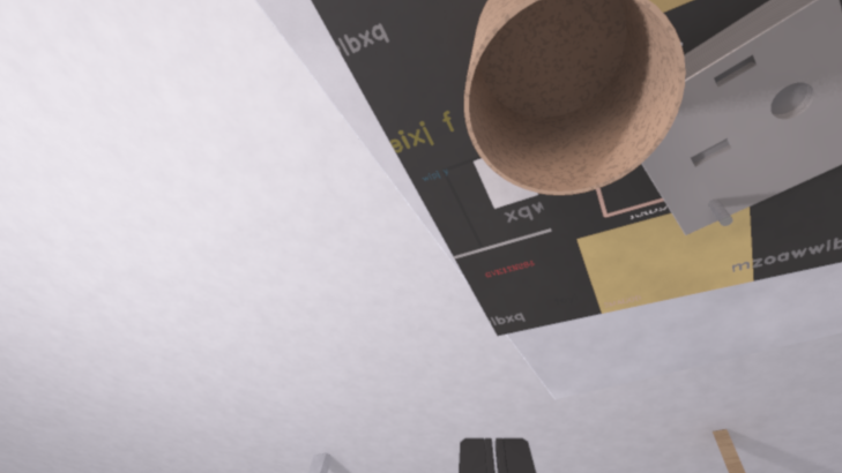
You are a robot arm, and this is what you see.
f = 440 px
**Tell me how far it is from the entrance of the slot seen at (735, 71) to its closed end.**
6 millimeters

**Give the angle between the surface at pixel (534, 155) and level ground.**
90 deg

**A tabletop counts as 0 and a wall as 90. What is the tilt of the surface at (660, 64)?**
90 deg

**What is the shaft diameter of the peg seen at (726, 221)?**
7 millimeters

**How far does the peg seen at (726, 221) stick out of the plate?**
20 millimeters

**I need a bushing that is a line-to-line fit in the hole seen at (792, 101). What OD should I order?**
20 millimeters

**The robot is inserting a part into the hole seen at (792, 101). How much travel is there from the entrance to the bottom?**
7 millimeters

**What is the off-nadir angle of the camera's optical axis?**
38 deg

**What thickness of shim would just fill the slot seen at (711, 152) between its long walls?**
8 millimeters

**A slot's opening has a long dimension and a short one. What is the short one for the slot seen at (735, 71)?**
6 millimeters

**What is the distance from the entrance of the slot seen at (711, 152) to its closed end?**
4 millimeters

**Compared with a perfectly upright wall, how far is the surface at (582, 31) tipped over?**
90 deg

